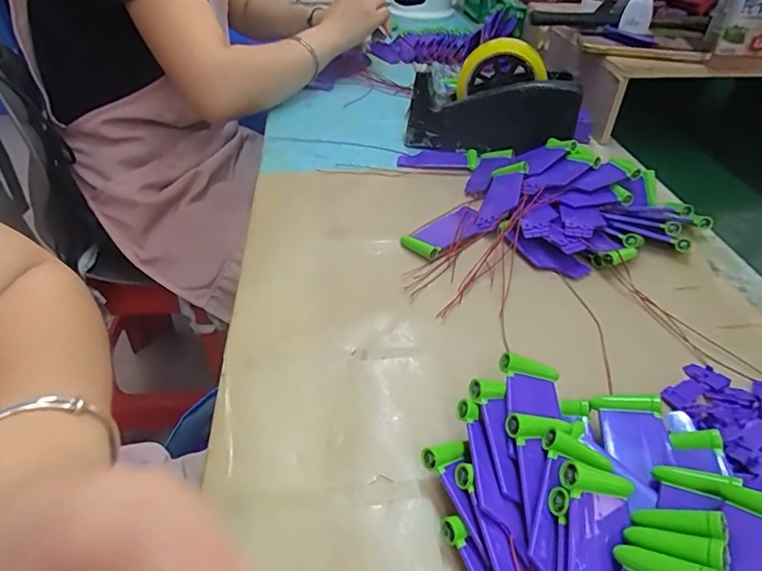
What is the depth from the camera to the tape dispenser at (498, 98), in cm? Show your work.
Opposite edges: (412, 90), (582, 98)
True size parallel to the image plane ≈ 19.5 cm
Size in the image = √((582 − 412)² + (98 − 90)²) = 170 px
Focal length ≈ 500 px
Depth = focal length × true size ÷ size in the image = 500 × 19.5 ÷ 170 = 57.4 cm
